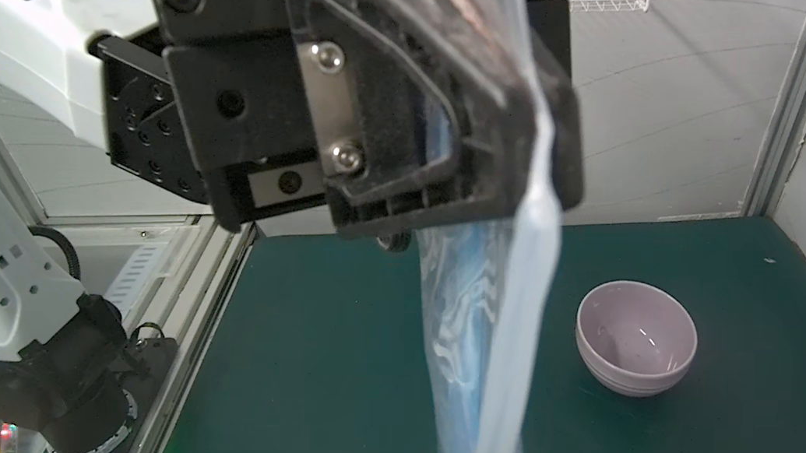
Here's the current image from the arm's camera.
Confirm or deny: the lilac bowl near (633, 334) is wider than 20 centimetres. No
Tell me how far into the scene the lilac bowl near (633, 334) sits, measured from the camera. ~578 millimetres
